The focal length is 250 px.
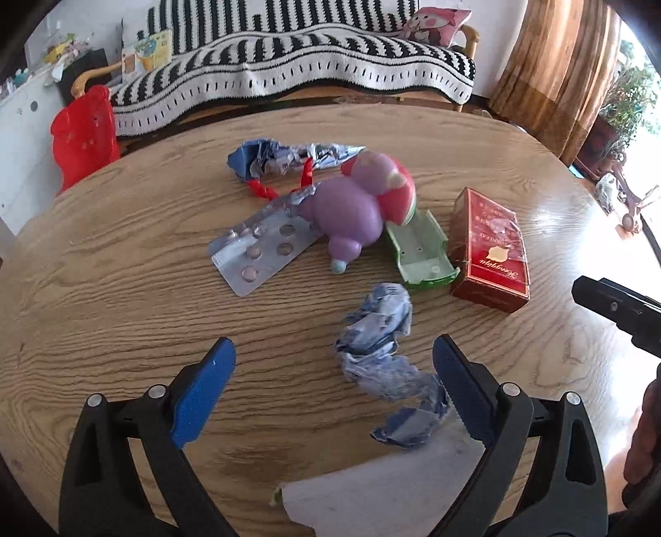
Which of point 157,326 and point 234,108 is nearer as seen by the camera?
point 157,326

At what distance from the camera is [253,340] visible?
0.142 metres

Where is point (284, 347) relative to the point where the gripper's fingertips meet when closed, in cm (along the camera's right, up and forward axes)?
(-2.7, -1.1, 1.0)

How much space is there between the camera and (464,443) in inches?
4.22

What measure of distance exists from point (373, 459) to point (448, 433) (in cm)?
4.6

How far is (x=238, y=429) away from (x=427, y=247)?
6.06 inches

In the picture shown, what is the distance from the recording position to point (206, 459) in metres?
0.100

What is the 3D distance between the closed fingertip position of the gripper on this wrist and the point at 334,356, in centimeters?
1.8

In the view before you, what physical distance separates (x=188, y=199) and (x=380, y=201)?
0.174 meters

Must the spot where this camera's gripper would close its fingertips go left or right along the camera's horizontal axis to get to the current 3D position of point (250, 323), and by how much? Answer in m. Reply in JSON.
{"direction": "left", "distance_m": 0.049}

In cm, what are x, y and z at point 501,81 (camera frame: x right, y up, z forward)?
(138.5, 151.4, 128.7)

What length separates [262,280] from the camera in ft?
0.531

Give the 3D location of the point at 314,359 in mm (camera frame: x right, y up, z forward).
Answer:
(-10, -52, 137)

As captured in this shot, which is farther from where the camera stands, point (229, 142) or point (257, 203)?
point (229, 142)

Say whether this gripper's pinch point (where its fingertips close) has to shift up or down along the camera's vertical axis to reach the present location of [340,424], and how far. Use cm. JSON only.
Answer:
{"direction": "down", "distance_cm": 5.0}

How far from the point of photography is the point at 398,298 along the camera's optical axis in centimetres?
12.3

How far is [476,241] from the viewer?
0.154m

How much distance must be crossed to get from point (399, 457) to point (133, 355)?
0.180 m

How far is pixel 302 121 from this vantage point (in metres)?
0.280

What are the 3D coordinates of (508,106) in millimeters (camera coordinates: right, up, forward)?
(1446, 1313, 1371)

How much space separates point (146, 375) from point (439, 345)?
17.4 cm

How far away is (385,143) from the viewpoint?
0.257 meters

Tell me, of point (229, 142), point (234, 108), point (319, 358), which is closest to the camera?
point (319, 358)

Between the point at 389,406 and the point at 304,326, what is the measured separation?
68mm

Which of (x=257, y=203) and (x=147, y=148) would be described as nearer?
(x=257, y=203)

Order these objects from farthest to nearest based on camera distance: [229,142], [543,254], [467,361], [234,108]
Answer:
[234,108], [229,142], [543,254], [467,361]

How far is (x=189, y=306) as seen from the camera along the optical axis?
0.494ft
